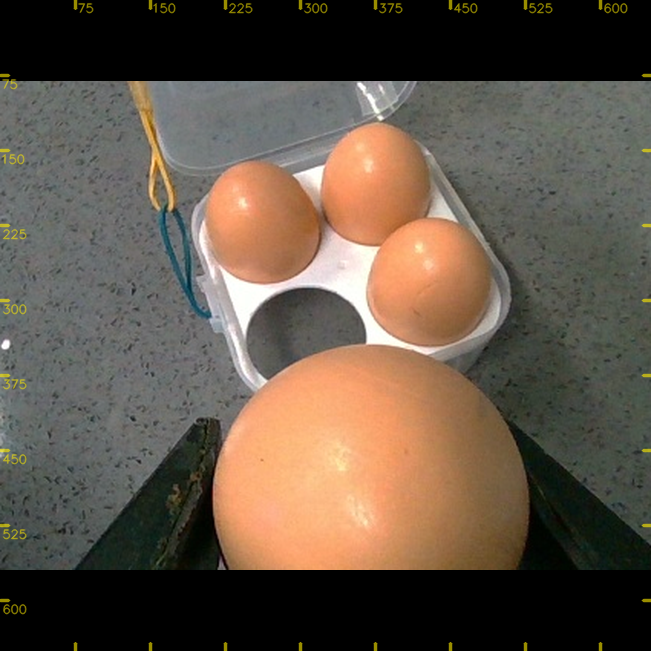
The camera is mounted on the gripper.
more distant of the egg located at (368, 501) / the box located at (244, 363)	the box
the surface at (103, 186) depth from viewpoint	28.5 cm
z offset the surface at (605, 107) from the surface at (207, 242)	8.3 cm
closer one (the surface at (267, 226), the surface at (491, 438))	the surface at (491, 438)
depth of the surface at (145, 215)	27.5 cm
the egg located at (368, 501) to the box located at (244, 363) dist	13.3 cm
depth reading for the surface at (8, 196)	28.4 cm
